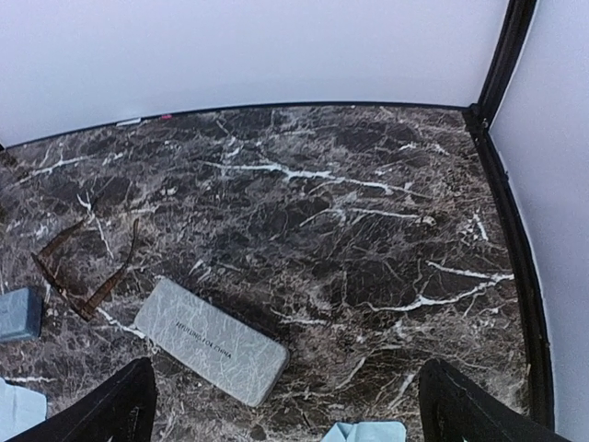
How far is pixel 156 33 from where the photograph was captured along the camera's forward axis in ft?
1.346

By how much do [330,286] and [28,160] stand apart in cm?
70.5

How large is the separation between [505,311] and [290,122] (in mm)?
399

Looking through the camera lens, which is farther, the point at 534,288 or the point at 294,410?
the point at 534,288

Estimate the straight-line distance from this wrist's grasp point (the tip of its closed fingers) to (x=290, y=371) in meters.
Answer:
0.220

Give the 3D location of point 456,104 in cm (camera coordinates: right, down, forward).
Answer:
(30.6, -21.0, 48.3)

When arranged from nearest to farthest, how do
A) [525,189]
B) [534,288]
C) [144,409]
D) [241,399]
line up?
[144,409]
[241,399]
[534,288]
[525,189]

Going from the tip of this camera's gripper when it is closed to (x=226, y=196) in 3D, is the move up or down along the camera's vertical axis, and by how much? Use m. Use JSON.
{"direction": "up", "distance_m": 0.085}

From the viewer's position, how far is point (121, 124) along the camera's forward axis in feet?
1.775

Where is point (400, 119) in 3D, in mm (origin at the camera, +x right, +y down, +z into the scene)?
(180, -161, 456)

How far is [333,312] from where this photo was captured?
1.045 ft

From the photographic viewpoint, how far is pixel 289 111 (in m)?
0.490

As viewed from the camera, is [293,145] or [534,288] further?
[293,145]

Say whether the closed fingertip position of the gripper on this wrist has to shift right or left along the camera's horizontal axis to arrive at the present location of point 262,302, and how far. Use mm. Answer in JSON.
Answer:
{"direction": "left", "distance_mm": 25}

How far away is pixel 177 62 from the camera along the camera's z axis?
0.459 metres

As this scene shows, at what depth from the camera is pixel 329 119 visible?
470 millimetres

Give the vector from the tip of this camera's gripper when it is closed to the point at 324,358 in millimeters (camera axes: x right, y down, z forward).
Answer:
(38, 85, 200)

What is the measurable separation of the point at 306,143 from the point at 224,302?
25.1 centimetres

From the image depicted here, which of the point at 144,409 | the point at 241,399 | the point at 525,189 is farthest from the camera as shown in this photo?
the point at 525,189

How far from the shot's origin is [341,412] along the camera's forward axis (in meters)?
0.264

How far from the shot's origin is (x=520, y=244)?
0.345 metres

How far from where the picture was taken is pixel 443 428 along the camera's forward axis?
7.6 cm

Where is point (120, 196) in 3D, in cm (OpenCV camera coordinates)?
(-25.5, -3.9, 44.0)

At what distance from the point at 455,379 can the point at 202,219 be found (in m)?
0.363

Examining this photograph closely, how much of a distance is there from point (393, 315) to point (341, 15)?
1.307ft

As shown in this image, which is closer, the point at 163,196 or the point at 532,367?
the point at 532,367

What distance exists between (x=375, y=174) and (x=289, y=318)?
0.217 metres
